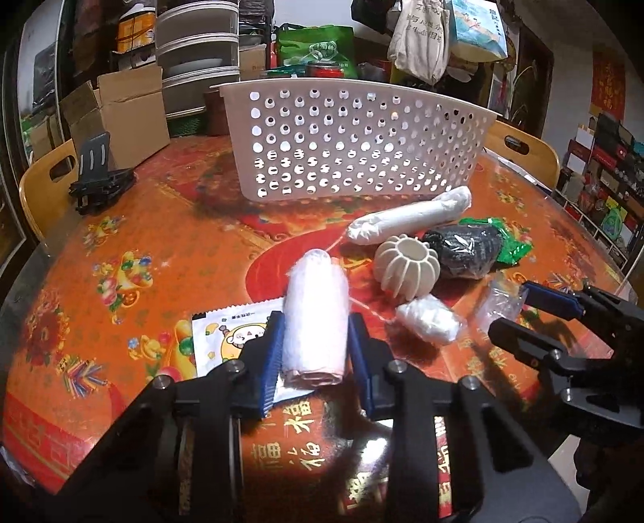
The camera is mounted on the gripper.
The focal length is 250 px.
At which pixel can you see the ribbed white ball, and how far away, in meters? (407, 268), 0.133 m
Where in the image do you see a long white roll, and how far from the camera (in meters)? (411, 221), 0.166 m
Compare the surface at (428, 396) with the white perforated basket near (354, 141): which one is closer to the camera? the surface at (428, 396)
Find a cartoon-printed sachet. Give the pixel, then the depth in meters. (226, 342), 0.117 m
